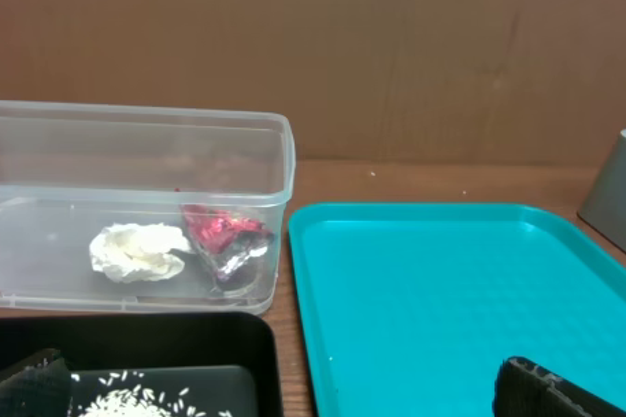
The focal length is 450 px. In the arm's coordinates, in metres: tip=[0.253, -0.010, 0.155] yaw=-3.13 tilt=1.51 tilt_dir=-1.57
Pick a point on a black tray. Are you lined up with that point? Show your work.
Black tray: pixel (206, 351)
Going straight down, the gripper lands: below the picture
Error right in the picture ≈ -0.041 m
Error up in the picture ≈ 0.144 m
Picture right, in the arm's axes = (cos(yaw), sin(yaw)) = (cos(-3.13), sin(-3.13)) = (-1.000, -0.012)
Picture up, in the arm's axes = (-sin(yaw), cos(yaw)) = (0.012, -1.000)
Move = error right × picture right + error up × picture up = -0.041 × (-1.000, -0.012) + 0.144 × (0.012, -1.000) = (0.043, -0.144) m
Goal = tip + move = (0.253, -0.010) + (0.043, -0.144) = (0.296, -0.154) m
Length of the move = √(0.043² + (-0.144)²) = 0.150 m
Lined up (within 0.02 m)? 0.150 ≥ 0.02, so no
